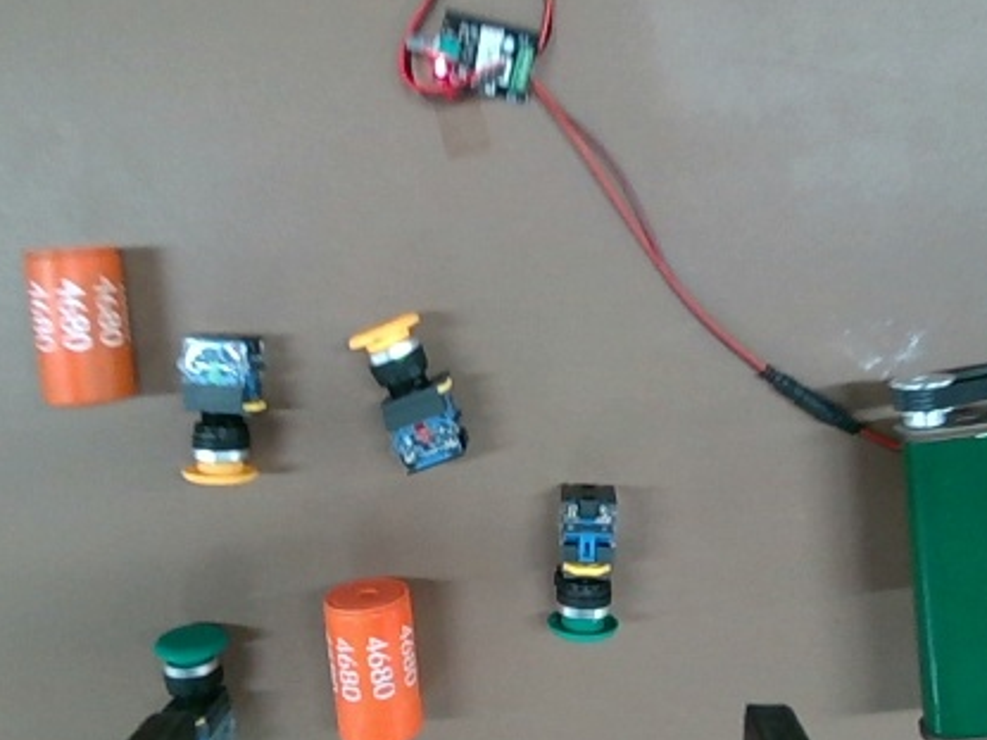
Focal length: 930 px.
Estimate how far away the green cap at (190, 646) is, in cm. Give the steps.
Physical size ≈ 3.7 cm
Opposite edges: (155, 646), (227, 646)
Size in the image = 227 − 155 = 72 px
Depth = focal length × physical size / size in the image = 930 × 3.7 / 72 = 47.8 cm
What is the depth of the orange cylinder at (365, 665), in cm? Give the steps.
Physical size ≈ 4.3 cm
Opposite edges: (332, 669), (415, 660)
Size in the image = √((415 − 332)² + (669 − 660)²) = 83 px
Depth = focal length × physical size / size in the image = 930 × 4.3 / 83 = 48.2 cm
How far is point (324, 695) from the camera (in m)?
0.532
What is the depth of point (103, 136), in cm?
48.5
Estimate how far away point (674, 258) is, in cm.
48.0
